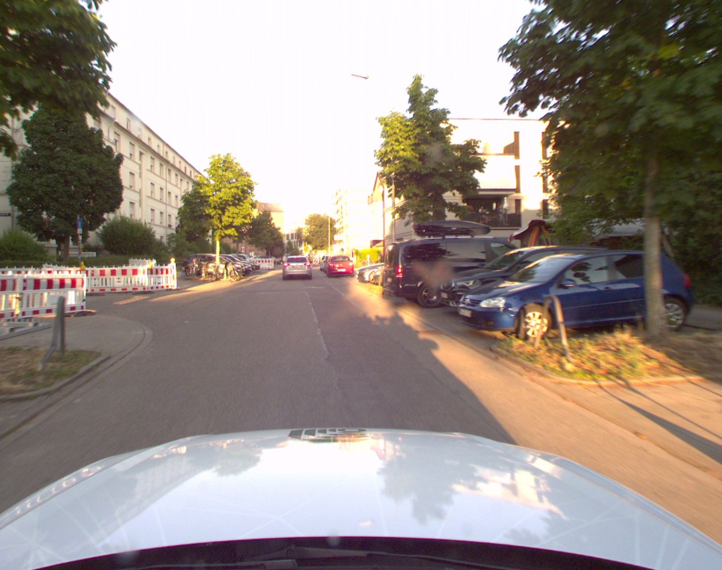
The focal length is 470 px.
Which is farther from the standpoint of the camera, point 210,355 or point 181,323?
point 181,323

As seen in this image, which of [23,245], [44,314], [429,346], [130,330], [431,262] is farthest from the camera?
[23,245]

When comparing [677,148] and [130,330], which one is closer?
[677,148]

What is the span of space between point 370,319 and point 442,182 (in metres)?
8.00

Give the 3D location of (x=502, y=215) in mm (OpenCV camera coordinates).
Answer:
(11415, -5739, 40060)

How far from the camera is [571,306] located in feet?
27.8

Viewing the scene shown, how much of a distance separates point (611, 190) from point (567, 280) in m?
1.62

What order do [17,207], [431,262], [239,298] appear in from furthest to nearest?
[17,207] → [239,298] → [431,262]

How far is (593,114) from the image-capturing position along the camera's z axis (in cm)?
696

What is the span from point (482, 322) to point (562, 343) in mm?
1402

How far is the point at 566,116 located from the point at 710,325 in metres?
5.24

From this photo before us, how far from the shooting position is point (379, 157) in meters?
18.1

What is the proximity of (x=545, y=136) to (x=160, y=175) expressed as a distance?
56847 millimetres

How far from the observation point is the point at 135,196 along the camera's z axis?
153 ft

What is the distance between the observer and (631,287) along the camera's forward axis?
342 inches

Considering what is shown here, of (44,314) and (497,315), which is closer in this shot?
(497,315)

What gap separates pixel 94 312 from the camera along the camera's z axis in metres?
13.4

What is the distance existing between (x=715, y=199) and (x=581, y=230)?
624 cm

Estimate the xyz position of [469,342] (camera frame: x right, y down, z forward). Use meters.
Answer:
(1.84, 0.98, 8.65)

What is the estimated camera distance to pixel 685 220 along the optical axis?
481 inches

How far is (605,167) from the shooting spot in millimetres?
7738

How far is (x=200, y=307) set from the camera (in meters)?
14.0

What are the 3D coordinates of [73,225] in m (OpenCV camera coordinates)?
(-15.46, -3.12, 23.83)
